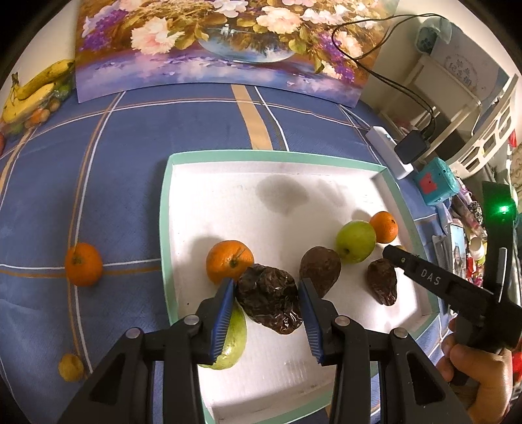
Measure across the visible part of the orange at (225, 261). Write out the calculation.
Actual span ~ 3.5 cm
Edges: (209, 278), (243, 244)
Apparent span = sqrt((243 - 209)**2 + (278 - 244)**2) = 48 px
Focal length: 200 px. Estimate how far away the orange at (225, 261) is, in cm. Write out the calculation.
Depth = focal length * actual span / apparent span = 200 * 3.5 / 48 = 14.6 cm
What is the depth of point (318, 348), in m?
0.068
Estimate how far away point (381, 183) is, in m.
0.264
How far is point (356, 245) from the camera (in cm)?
16.6
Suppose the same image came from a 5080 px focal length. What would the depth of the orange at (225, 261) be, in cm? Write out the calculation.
Depth = focal length * actual span / apparent span = 5080 * 3.5 / 48 = 370.4 cm
